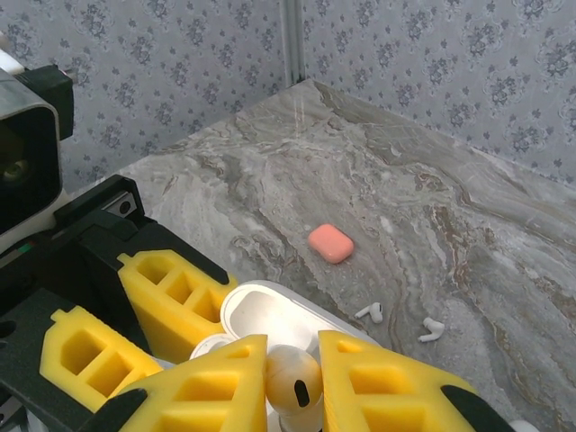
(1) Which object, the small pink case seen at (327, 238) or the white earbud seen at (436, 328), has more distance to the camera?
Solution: The small pink case.
